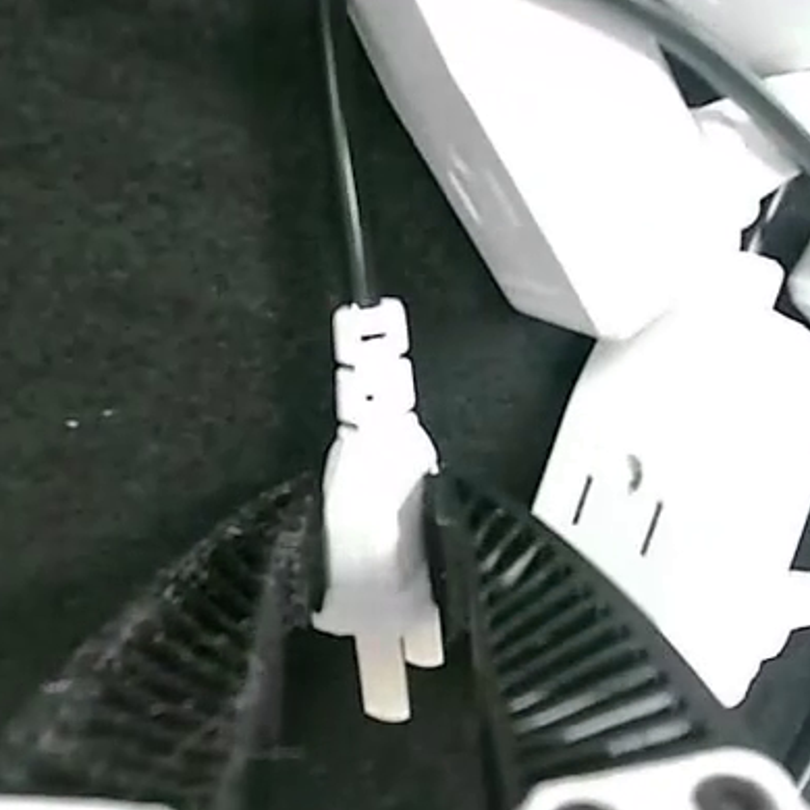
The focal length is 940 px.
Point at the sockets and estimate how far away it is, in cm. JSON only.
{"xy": [676, 487], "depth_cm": 11.5}
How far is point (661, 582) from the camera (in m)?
0.12
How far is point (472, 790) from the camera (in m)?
0.15
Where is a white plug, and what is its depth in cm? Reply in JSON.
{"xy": [376, 443], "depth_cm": 11.7}
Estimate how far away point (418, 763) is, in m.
0.14
